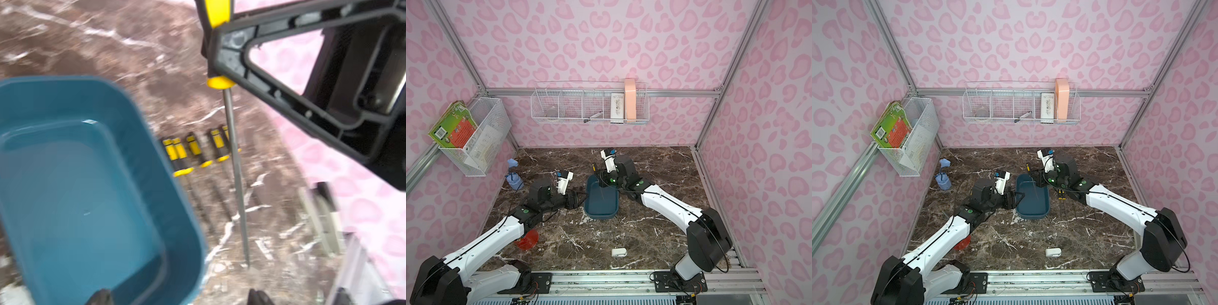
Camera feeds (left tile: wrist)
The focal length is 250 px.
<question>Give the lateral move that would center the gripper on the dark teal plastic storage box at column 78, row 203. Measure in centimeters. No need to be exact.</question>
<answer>left by 11 centimeters</answer>
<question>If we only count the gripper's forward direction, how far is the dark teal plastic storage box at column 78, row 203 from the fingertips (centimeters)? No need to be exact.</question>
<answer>17 centimeters</answer>
